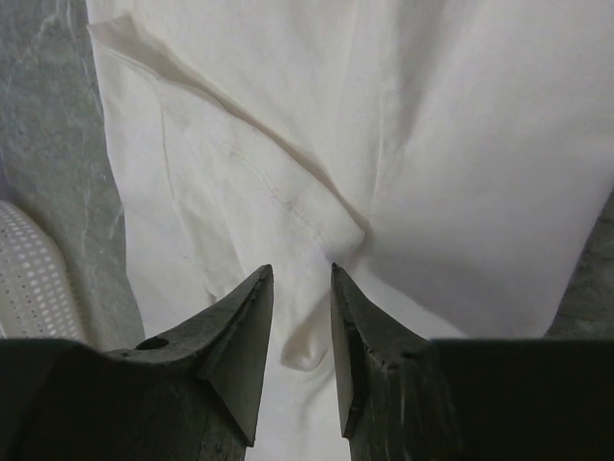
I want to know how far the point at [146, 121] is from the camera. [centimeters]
23.3 centimeters
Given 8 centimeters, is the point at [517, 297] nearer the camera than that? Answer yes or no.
no
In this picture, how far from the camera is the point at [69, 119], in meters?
0.326 meters
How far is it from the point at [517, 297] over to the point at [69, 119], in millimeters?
360 millimeters
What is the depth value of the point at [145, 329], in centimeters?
35.5 centimeters
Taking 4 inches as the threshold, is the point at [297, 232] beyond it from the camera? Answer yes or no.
yes
